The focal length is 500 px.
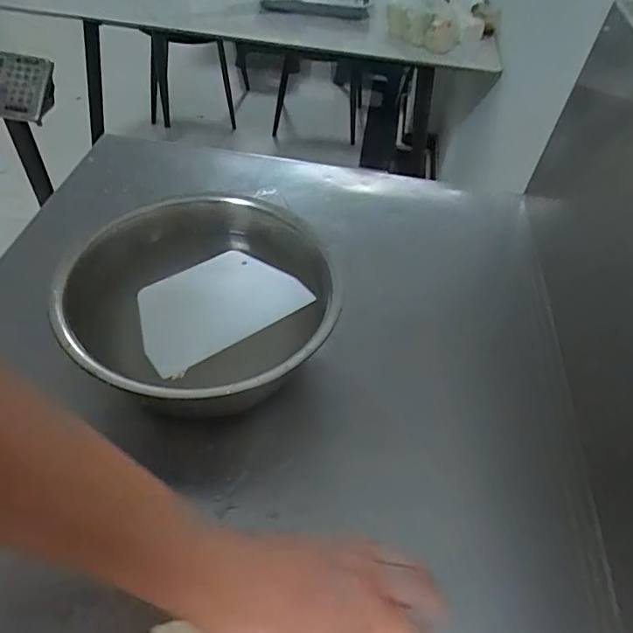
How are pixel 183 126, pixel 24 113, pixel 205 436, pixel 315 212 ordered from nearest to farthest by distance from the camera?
1. pixel 205 436
2. pixel 315 212
3. pixel 24 113
4. pixel 183 126

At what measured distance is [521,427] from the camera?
60.8 cm

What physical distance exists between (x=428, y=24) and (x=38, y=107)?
109.5 cm

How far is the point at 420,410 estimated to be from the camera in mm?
615

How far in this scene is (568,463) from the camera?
574 millimetres

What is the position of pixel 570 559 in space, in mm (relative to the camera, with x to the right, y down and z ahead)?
(251, 240, 496)

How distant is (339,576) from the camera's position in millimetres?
308

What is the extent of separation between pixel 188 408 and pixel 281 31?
1531 mm

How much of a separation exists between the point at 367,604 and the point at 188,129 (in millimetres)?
2716

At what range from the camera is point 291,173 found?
0.869 m

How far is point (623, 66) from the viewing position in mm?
727

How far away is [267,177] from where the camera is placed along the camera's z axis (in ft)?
2.828

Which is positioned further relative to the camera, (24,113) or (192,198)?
(24,113)

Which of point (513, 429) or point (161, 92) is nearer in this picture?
point (513, 429)

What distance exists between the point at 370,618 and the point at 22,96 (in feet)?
4.720

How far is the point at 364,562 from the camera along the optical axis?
1.057 feet

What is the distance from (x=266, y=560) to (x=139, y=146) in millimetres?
767

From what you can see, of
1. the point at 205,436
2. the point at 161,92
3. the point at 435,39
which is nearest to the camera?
the point at 205,436

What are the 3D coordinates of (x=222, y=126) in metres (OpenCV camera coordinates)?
(-0.502, -1.015, 2.683)

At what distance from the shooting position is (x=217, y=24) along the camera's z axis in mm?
1491

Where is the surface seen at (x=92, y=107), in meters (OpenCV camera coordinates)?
(-0.825, -0.771, 1.850)
